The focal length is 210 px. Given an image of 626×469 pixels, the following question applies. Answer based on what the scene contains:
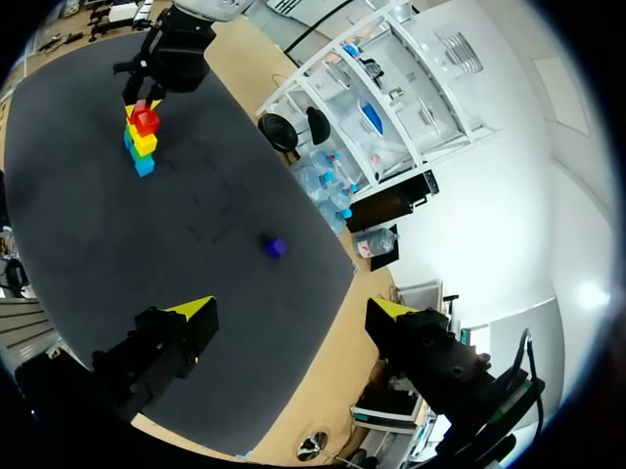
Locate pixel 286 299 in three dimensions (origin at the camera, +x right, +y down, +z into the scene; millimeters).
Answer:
(-32, 164, 451)

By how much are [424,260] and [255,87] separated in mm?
2712

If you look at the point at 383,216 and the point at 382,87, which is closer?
the point at 382,87

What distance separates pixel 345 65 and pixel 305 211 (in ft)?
5.22

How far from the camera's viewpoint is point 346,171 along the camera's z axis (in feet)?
5.12

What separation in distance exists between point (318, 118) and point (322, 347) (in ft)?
5.28

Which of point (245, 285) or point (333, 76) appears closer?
point (245, 285)

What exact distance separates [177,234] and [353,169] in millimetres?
1472

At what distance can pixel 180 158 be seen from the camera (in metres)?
0.36

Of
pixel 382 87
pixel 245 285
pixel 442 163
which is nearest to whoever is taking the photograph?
pixel 245 285

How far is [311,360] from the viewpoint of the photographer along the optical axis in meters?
0.44

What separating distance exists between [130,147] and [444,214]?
2.37m

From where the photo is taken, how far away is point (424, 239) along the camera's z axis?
6.655 ft

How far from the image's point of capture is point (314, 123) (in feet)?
4.09

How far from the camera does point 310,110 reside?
1.27 meters

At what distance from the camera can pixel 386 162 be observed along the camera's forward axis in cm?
172.4

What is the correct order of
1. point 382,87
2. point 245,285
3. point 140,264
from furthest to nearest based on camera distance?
point 382,87 > point 245,285 > point 140,264

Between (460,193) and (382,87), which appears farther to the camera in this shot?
(460,193)

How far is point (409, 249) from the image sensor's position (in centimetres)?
218.2

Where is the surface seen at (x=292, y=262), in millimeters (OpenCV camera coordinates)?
(-17, 84, 496)

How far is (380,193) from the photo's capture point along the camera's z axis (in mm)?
1650

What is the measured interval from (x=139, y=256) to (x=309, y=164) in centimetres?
127.2

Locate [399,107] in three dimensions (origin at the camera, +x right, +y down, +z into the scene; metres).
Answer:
(0.697, -0.840, 1.150)
